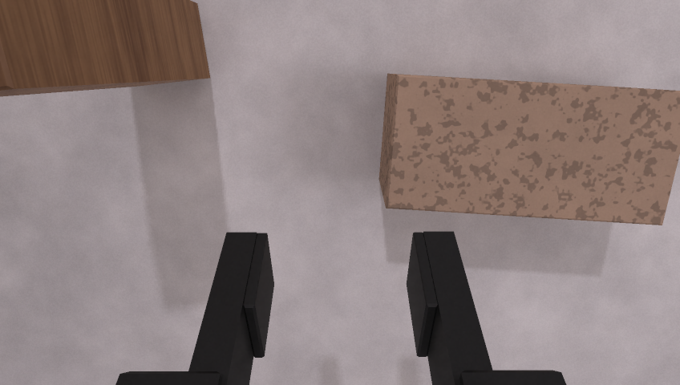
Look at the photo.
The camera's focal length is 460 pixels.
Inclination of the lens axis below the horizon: 75 degrees
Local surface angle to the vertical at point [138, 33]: 0 degrees
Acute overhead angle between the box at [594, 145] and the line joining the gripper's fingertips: 3 degrees
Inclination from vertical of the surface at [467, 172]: 90 degrees
